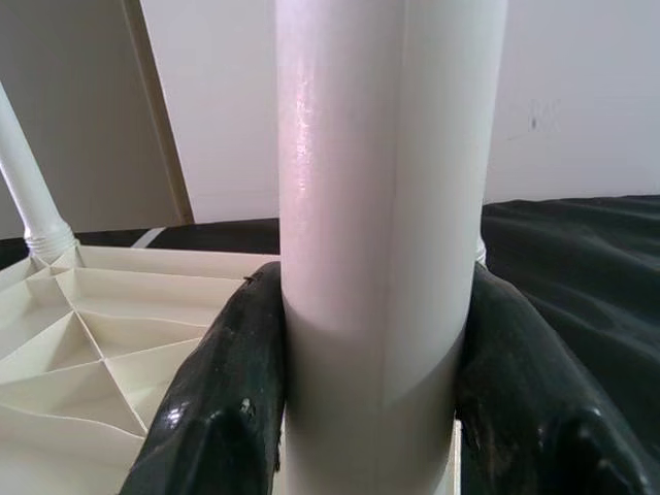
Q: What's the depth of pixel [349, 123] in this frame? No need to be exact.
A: about 60 mm
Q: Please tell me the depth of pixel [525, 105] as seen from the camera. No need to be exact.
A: about 547 mm
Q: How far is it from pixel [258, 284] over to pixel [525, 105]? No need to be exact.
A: about 574 mm
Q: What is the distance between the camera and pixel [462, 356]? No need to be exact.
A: about 73 mm
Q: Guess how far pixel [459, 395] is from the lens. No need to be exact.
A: about 71 mm
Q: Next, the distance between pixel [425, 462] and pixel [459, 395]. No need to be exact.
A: about 16 mm
